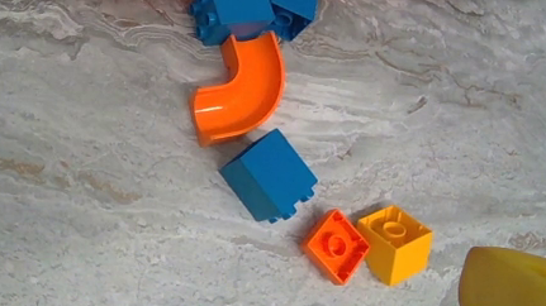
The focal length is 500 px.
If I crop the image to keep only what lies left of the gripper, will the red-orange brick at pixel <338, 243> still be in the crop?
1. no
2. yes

1. no

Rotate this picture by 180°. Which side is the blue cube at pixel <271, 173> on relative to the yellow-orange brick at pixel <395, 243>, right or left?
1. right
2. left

1. right

